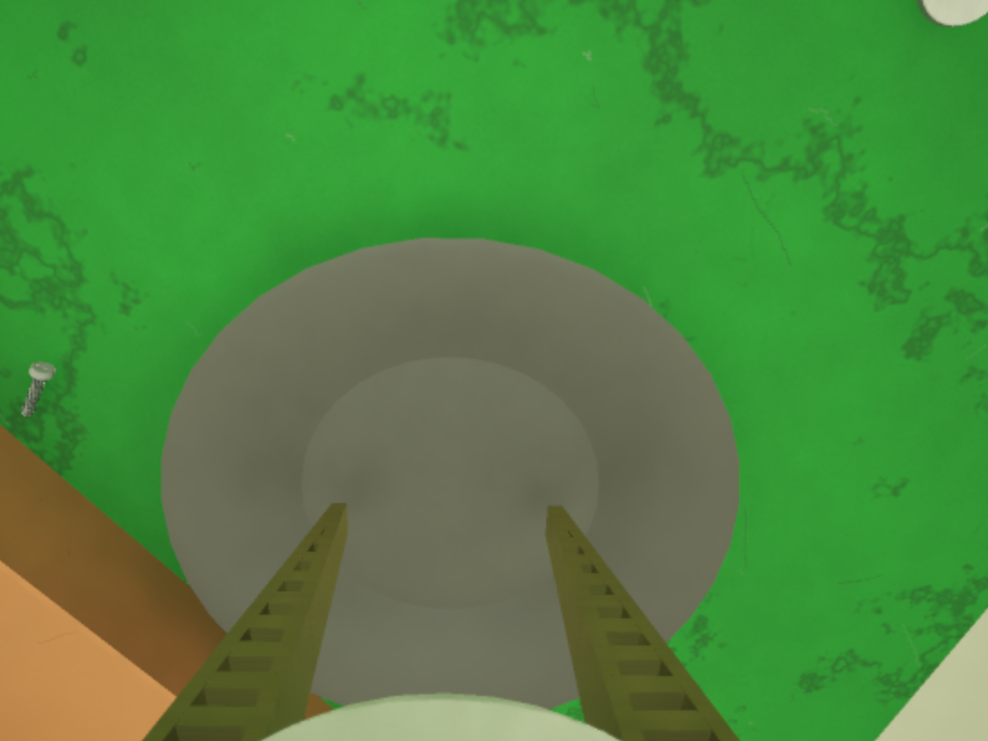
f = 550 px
Which one are the fingertips closer to: the bolt or the plate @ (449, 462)? Answer: The plate
Sighting down the gripper, is point (222, 278) within 1.6 inches of that line? Reply YES or NO. Answer: NO
What's the range from the camera to point (222, 278)? Measure in inches. Roughly is fine. Answer: 6 inches
